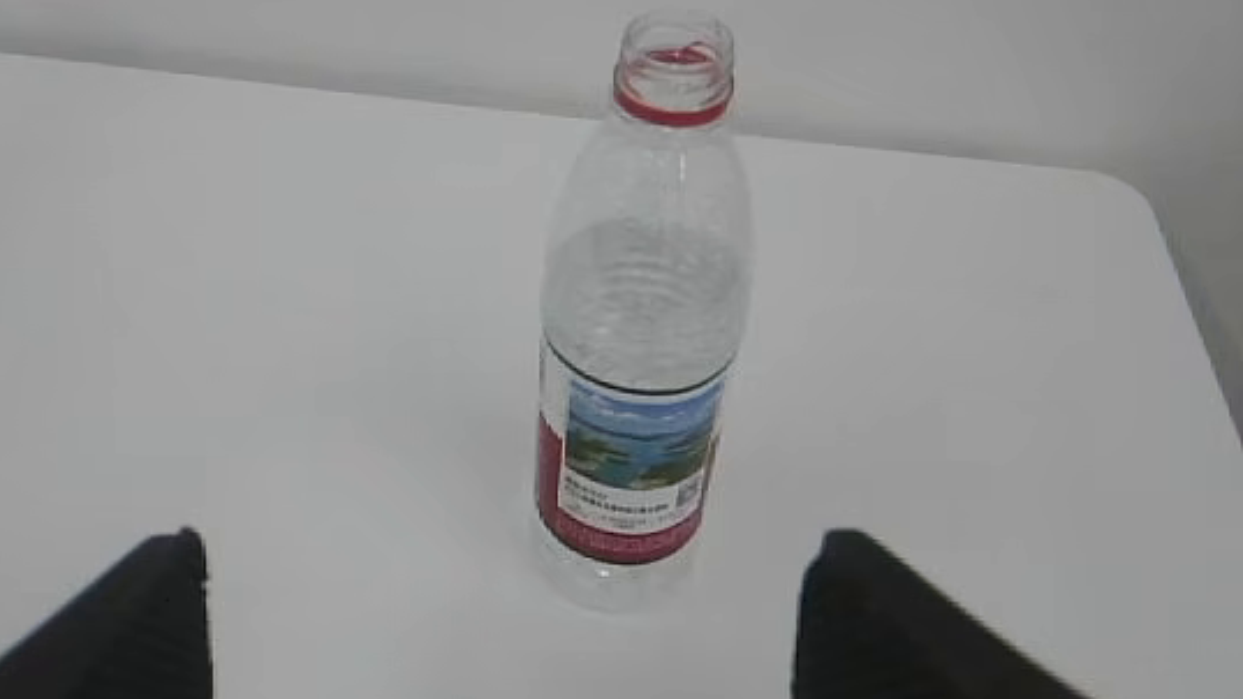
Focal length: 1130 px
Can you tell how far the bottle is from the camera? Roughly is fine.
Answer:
33 centimetres
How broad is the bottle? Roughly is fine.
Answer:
6 centimetres
